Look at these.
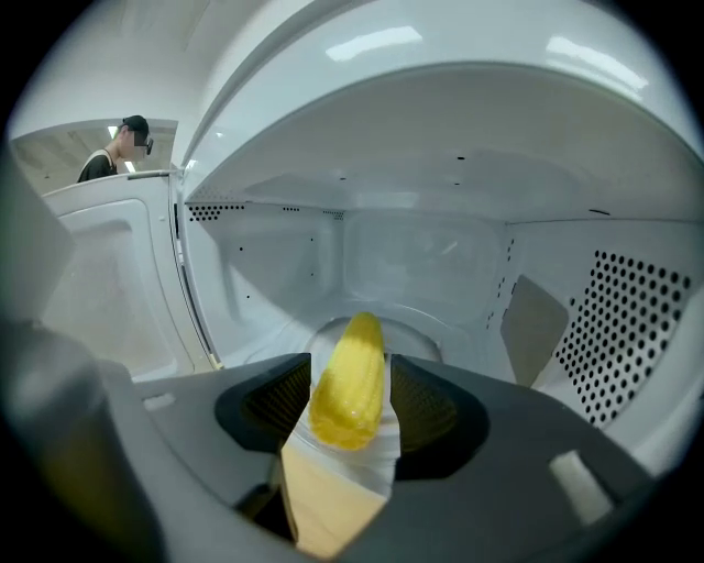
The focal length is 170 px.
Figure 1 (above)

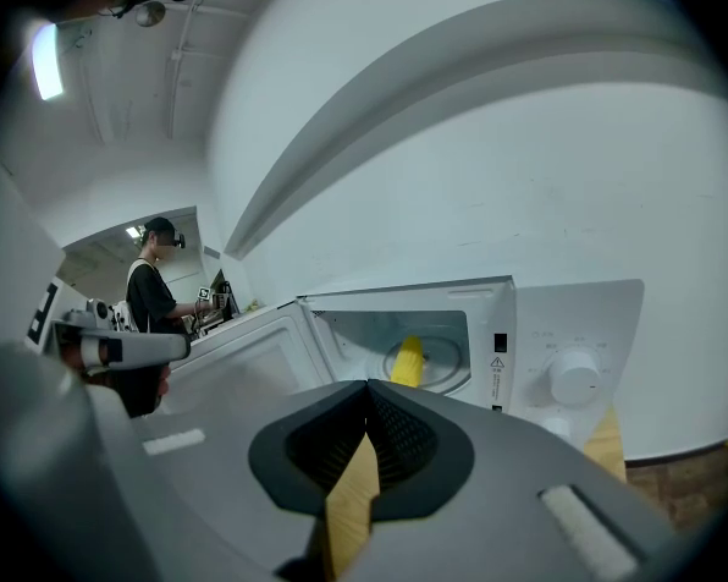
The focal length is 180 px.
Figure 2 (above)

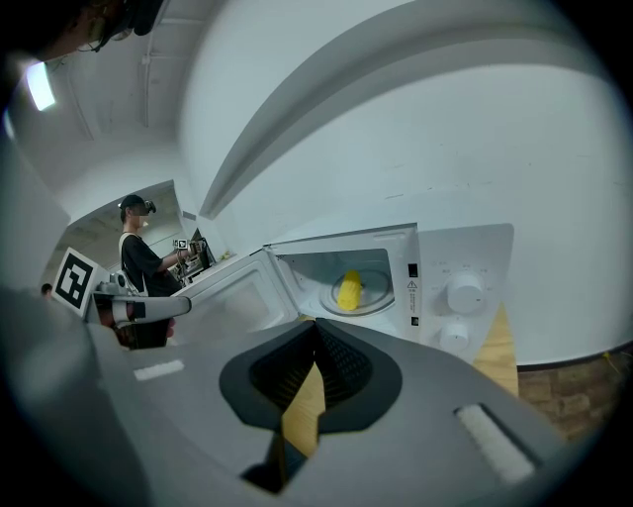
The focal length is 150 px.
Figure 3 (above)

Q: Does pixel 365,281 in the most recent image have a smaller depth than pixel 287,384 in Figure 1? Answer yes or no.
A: no
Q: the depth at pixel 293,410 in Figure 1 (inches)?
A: 2.8
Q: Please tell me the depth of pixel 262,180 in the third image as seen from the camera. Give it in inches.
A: 34.1
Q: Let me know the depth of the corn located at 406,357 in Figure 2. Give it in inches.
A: 13.4
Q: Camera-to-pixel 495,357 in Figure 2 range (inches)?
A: 6.2
